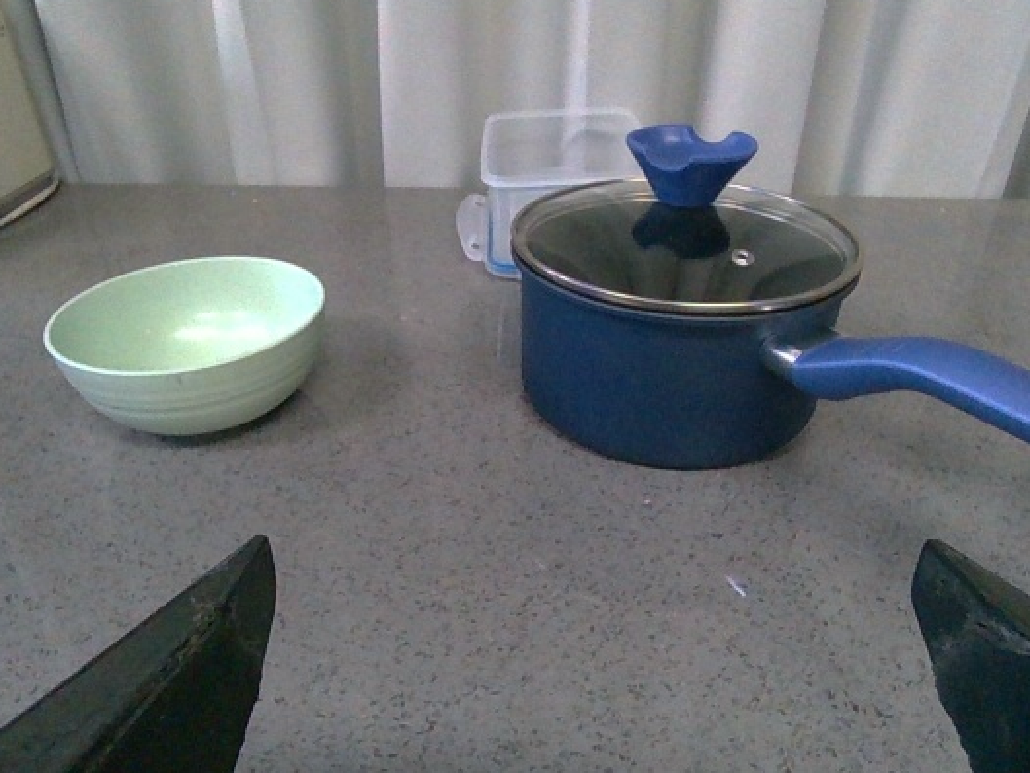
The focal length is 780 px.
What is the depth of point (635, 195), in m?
0.42
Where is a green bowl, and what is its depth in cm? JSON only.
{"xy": [193, 345], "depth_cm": 43.2}
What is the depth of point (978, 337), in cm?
48.6
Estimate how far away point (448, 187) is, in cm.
72.3
